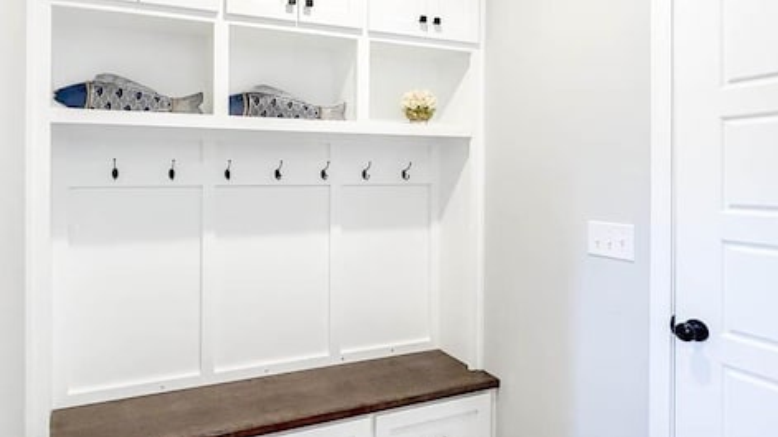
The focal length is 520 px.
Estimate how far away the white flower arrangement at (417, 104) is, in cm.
244.1
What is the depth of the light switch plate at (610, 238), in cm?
187.4
